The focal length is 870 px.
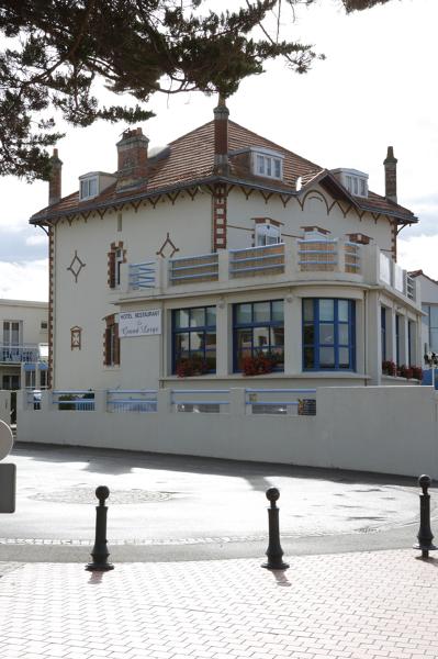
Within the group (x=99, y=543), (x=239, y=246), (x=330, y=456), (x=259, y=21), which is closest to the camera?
(x=99, y=543)

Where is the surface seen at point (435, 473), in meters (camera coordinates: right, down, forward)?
(4.75, 3.17, 19.14)

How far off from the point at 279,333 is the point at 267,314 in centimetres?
79

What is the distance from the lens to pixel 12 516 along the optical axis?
498 inches

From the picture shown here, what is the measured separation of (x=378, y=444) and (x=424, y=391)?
177 cm

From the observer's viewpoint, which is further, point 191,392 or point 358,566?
point 191,392

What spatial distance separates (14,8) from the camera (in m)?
11.2

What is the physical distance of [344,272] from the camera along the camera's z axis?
1057 inches

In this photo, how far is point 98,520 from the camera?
9.05m

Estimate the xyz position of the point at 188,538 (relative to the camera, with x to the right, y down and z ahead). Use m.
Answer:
(-0.39, 2.64, 11.01)

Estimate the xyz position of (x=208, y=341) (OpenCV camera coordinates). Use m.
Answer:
(-0.37, 0.39, 29.39)

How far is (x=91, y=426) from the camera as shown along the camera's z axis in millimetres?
27406

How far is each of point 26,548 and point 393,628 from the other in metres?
4.99

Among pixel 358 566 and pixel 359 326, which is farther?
pixel 359 326

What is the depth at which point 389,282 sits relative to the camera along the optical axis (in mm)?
29719

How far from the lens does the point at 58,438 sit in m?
28.7

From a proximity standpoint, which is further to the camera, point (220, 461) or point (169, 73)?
point (220, 461)

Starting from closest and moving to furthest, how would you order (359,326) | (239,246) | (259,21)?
(259,21) → (359,326) → (239,246)

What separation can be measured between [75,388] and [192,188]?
422 inches

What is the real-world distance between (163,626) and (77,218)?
3267 cm

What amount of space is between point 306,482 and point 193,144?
70.0 feet

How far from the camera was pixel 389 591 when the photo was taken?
26.8ft

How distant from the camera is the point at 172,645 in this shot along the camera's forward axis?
248 inches
